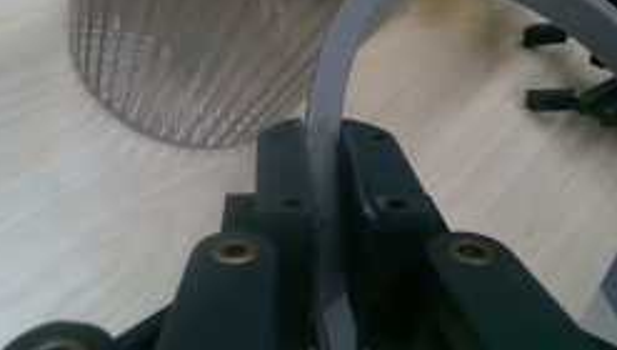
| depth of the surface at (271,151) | 4 inches. |
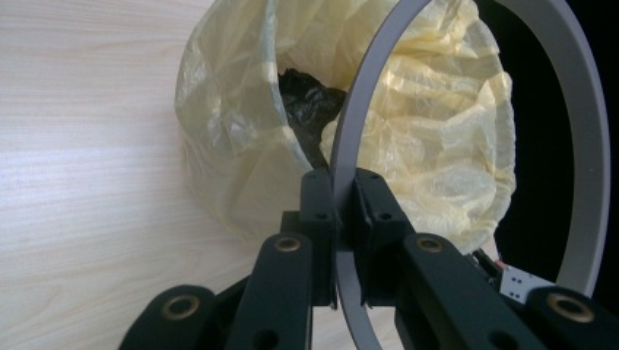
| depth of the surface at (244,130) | 6 inches. |
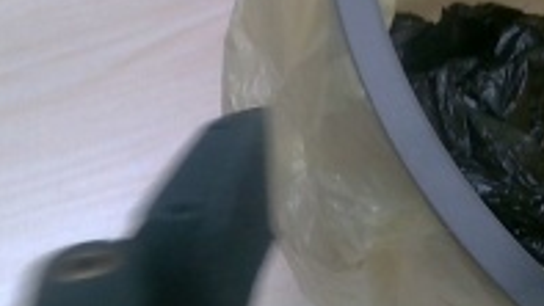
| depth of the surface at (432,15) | 10 inches. |
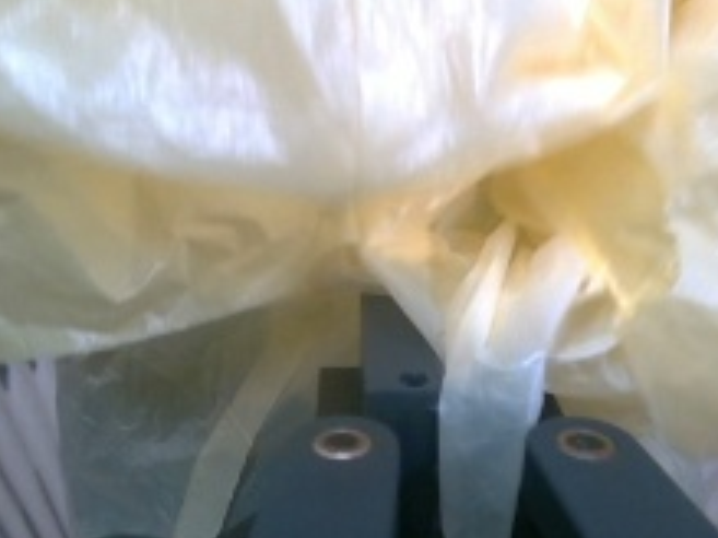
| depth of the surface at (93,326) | 4 inches. |
